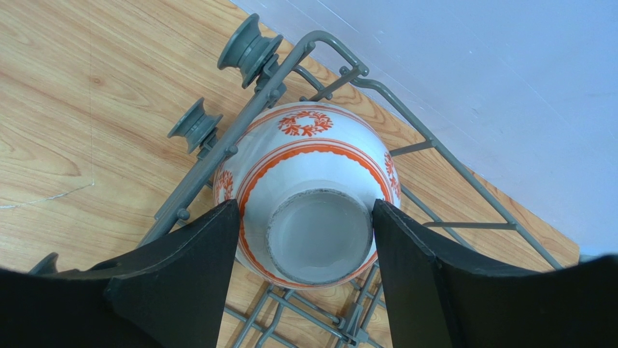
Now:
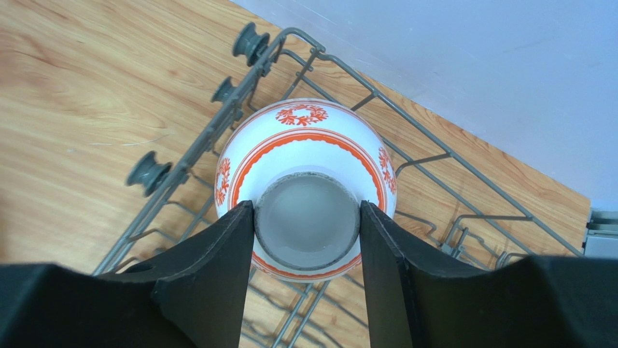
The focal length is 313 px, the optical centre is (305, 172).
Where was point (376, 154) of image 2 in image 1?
moved
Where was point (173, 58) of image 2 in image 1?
[97, 56]
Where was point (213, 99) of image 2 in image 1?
[172, 134]
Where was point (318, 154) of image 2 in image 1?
moved
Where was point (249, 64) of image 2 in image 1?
[246, 83]
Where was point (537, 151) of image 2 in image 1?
[551, 200]
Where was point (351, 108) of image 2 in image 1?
hidden
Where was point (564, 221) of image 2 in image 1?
hidden
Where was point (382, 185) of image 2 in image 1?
moved
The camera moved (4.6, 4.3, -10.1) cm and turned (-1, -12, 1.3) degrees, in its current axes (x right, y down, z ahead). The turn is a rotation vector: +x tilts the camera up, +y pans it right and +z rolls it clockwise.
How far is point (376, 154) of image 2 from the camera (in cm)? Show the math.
Match in image 1: it moved, so can't triangulate
Depth ≈ 16.4 cm
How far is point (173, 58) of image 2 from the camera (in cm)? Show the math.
Match in image 1: (97, 56)
Lens distortion: small
Corrected for the turn = (97, 56) rotated by (1, 12, -1.3) degrees = (178, 66)
Parallax in y = 66 − 58 = 8 px, too small to triangulate
Depth ≈ 30.1 cm
